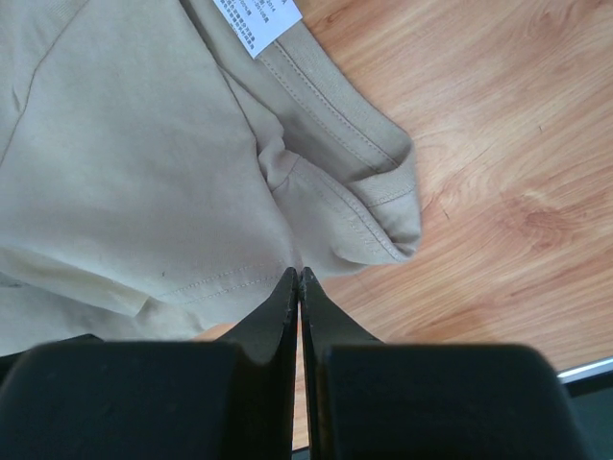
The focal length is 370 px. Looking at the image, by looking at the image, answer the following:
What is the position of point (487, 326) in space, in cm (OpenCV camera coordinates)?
(11.5, 6.1, 23.5)

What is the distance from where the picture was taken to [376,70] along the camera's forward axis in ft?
0.576

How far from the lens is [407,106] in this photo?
0.181 metres

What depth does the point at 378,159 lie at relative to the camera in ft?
0.625

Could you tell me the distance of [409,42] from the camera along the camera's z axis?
169 mm

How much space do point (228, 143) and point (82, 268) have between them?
0.107m

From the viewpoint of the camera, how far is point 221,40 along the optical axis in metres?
0.172

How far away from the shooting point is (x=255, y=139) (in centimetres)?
18.5

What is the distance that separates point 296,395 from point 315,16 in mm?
157

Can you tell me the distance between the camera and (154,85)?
179 millimetres

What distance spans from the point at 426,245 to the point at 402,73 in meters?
0.095

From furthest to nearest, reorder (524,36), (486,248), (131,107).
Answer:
(486,248) → (131,107) → (524,36)

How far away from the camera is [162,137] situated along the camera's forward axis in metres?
0.189

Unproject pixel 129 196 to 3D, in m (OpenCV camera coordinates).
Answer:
(-0.096, -0.018, 0.200)

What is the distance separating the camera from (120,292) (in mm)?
228

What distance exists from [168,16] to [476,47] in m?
0.140

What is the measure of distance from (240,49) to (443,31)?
0.093 metres

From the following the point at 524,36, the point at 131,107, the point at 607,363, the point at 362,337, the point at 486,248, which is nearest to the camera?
the point at 362,337

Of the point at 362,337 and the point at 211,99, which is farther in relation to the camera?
the point at 211,99

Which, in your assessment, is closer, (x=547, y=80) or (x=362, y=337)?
(x=362, y=337)

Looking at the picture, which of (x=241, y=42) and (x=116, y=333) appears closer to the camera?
(x=241, y=42)

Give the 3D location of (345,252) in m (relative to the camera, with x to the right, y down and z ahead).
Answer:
(0.021, 0.012, 0.200)

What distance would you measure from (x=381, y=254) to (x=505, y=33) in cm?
11.5
